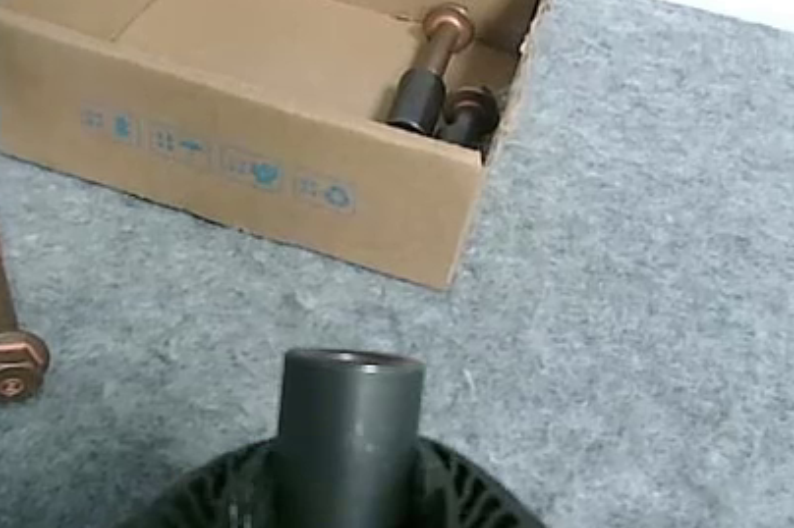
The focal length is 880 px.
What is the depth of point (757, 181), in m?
0.337
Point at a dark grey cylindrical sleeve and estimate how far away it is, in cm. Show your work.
Location: (348, 393)
Endpoints: (279, 490), (406, 504)
Size in pixels = sqrt((406 - 279)^2 + (504 - 490)^2) = 128 px
Real size ≈ 1.7 cm
Distance = focal length * real size / size in pixels = 880 * 1.7 / 128 = 11.7 cm
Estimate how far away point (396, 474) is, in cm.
11.9
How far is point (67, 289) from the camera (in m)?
0.251
